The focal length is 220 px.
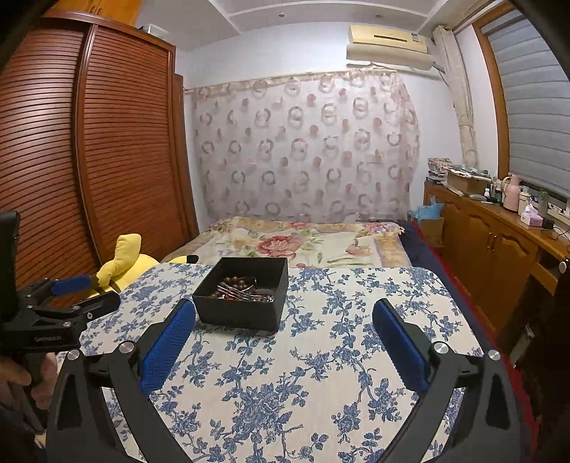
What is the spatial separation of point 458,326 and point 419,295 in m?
0.101

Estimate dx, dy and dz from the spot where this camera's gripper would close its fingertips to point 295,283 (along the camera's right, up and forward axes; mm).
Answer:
(21, -47, 287)

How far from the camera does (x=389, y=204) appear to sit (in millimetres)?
2008

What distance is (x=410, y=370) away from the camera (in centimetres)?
6.3

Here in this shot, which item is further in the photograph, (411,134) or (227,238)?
(411,134)

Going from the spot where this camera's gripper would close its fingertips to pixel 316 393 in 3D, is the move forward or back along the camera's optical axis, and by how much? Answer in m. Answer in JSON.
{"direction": "forward", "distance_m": 0.074}

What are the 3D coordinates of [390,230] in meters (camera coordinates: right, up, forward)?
(0.689, 0.064, 1.296)

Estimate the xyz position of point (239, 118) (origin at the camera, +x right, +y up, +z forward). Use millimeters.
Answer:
(-445, 1234, 1959)

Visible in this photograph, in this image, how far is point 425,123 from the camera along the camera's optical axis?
1638mm

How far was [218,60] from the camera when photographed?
173.4 centimetres

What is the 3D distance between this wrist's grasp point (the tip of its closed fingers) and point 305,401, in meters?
0.157

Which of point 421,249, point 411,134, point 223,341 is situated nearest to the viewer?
point 223,341

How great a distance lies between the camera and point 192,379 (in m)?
0.221

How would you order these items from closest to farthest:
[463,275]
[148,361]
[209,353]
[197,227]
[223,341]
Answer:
[148,361] < [209,353] < [223,341] < [463,275] < [197,227]

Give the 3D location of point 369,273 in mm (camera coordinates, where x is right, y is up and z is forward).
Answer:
(173, -68, 420)

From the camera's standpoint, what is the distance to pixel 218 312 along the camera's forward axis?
0.304m

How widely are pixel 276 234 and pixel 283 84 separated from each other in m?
1.539

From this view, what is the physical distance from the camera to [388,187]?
195.1 centimetres

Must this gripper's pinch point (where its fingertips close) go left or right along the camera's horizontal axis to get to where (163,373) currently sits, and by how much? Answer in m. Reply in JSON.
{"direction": "left", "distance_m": 0.051}

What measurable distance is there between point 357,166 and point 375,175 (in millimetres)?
197

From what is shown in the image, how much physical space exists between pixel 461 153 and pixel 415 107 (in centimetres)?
70.4

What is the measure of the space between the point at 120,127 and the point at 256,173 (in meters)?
1.507

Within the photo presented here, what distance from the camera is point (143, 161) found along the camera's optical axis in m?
0.972

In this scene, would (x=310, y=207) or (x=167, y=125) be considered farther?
(x=310, y=207)

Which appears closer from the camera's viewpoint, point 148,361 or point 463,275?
point 148,361

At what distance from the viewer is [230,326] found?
315 millimetres

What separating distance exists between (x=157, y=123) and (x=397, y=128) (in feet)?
6.599
